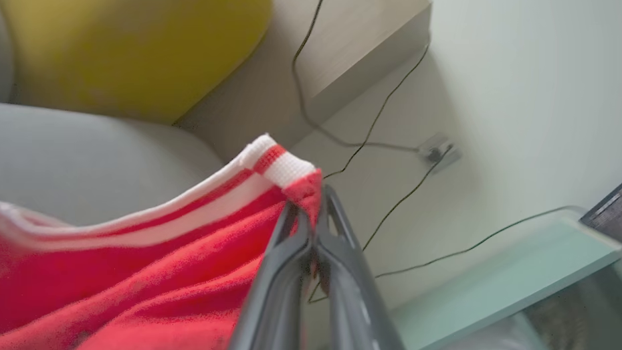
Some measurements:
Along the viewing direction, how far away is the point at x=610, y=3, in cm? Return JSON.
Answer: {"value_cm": 76.5}
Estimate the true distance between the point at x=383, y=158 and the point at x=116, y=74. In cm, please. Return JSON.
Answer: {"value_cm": 67.8}
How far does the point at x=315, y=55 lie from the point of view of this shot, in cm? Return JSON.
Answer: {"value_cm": 68.7}
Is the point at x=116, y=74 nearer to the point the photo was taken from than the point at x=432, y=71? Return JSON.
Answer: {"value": true}
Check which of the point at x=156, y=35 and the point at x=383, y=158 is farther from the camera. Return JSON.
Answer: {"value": "point at x=383, y=158"}
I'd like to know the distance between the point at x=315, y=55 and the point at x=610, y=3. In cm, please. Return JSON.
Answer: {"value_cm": 78.6}
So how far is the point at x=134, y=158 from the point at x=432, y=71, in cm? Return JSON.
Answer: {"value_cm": 77.1}
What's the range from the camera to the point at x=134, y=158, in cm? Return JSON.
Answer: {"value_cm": 48.3}
